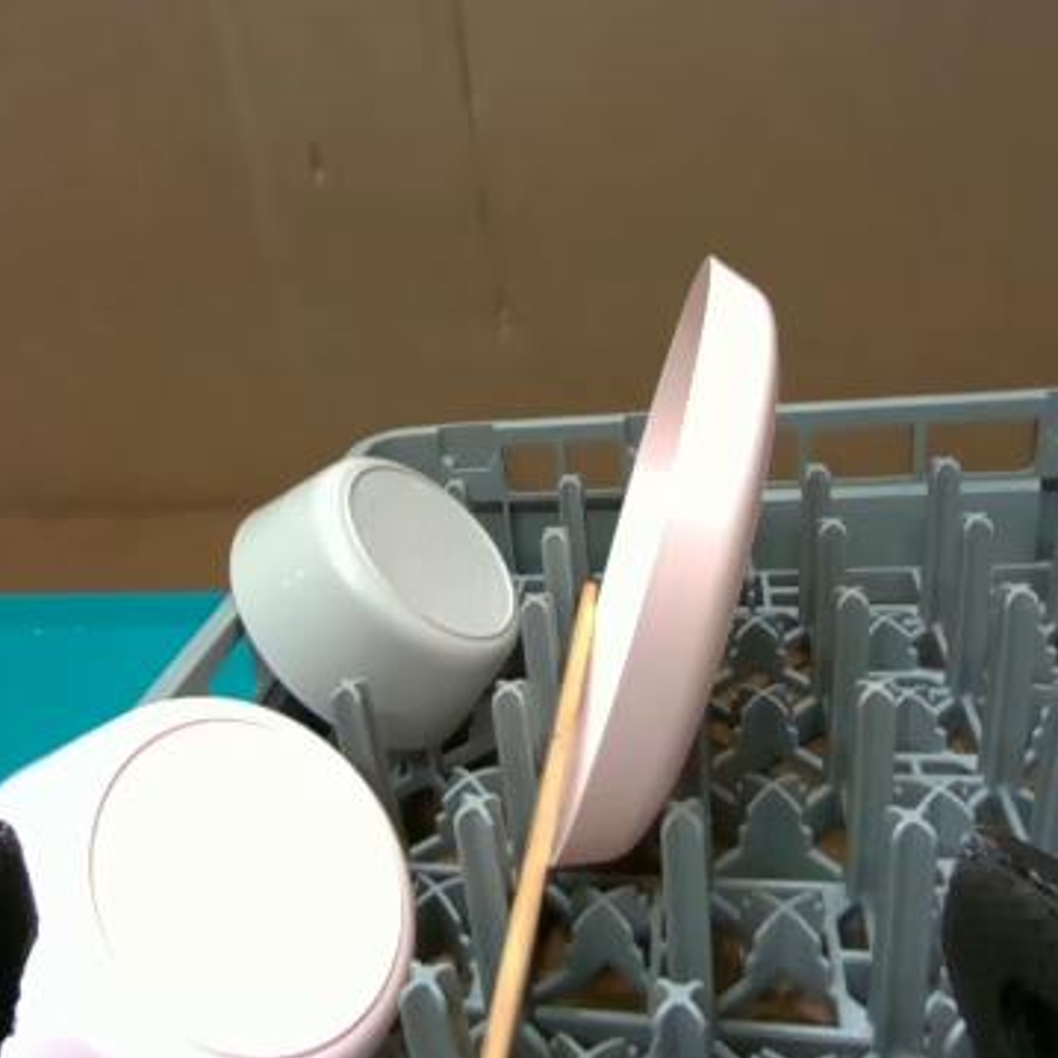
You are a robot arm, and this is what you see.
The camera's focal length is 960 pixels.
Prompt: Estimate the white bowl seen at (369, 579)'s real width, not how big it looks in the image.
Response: 0.103 m

